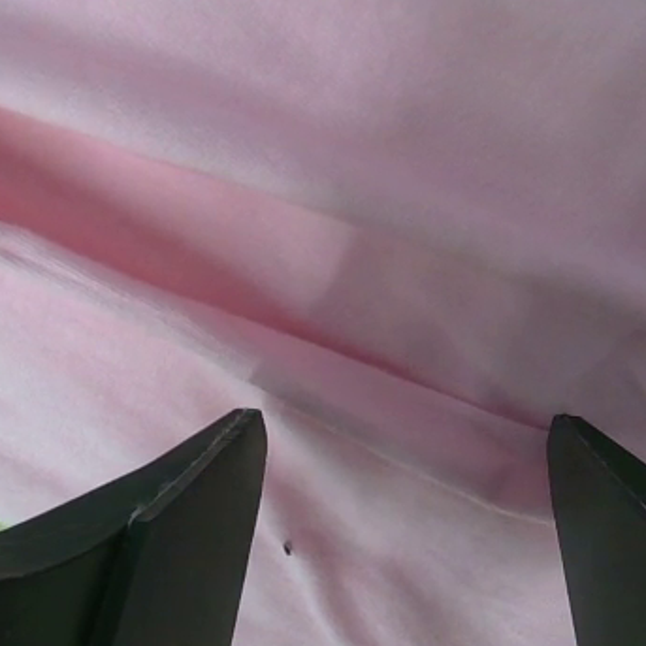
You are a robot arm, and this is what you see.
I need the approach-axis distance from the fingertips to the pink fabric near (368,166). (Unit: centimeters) 3.9 centimeters
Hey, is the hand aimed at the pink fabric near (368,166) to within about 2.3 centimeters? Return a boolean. false
